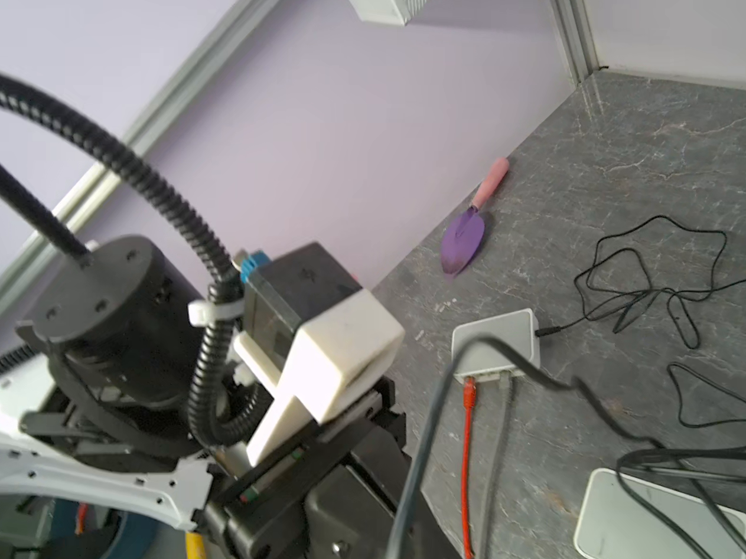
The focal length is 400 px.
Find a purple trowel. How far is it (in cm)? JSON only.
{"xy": [463, 237], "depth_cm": 60.4}
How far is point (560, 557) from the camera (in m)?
0.348
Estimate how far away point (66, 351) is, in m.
0.158
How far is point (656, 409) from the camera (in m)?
0.360
